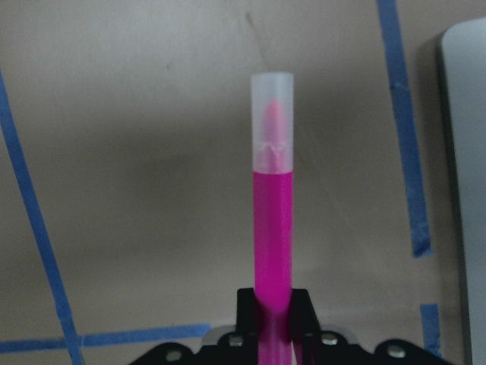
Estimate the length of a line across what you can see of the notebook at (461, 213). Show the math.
Physical span: about 17.4 cm
Edge pixels: (461, 23), (461, 324)
Span in the image = 324 - 23 = 301 px
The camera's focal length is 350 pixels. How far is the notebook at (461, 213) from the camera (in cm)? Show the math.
Depth = focal length * physical span / span in the image = 350 * 17.4 / 301 = 20.2 cm
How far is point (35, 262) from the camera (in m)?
0.245
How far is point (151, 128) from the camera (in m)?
0.218
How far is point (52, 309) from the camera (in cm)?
25.1
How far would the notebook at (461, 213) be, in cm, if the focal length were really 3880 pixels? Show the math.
Depth = focal length * physical span / span in the image = 3880 * 17.4 / 301 = 224.3 cm
